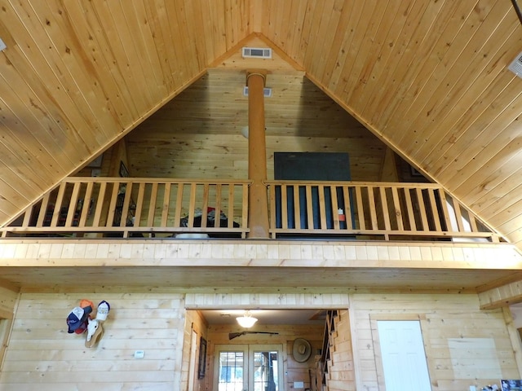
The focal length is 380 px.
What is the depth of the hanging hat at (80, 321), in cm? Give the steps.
Edge pixels: (75, 307), (75, 332)
Actual size ~ 28.3 cm
Size in the image = 332 - 307 = 25 px
Depth = focal length * actual size / size in the image = 380 * 28.3 / 25 = 430.2 cm
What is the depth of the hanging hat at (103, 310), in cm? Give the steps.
Edge pixels: (105, 300), (100, 321)
Actual size ~ 23.9 cm
Size in the image = sqrt((105 - 100)**2 + (321 - 300)**2) = 22 px
Depth = focal length * actual size / size in the image = 380 * 23.9 / 22 = 412.8 cm
